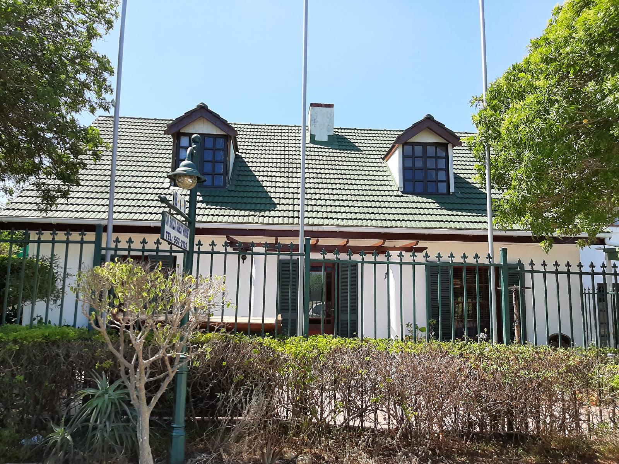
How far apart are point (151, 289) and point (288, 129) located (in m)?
11.4

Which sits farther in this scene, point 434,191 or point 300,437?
point 434,191

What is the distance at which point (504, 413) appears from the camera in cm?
511

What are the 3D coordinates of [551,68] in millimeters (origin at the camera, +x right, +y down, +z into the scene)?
(2803, -1895, 5293)

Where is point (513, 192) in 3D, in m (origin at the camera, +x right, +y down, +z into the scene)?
(2.67, -0.51, 5.98)

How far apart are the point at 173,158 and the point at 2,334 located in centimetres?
751

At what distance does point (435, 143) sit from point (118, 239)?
9109 mm

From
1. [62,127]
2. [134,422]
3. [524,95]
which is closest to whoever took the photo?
[134,422]

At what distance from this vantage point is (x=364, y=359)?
512cm

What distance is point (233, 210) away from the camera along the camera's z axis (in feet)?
35.6

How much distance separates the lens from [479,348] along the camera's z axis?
18.7ft

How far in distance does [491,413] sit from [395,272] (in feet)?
19.3

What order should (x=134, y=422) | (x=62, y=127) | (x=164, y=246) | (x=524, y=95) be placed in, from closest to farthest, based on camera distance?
1. (x=134, y=422)
2. (x=524, y=95)
3. (x=62, y=127)
4. (x=164, y=246)

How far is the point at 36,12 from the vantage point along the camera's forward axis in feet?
23.5

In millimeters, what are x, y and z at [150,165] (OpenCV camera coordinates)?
(-4305, -1809, 12406)

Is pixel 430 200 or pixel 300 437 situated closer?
pixel 300 437

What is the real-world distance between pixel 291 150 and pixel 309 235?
12.7 feet

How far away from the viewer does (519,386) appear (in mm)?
5145

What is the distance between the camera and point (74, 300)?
10.5 meters

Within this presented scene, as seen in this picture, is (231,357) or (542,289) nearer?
(231,357)

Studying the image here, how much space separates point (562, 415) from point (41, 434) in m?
5.72

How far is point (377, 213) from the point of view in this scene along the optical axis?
1102 cm

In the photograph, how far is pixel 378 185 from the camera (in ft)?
40.3
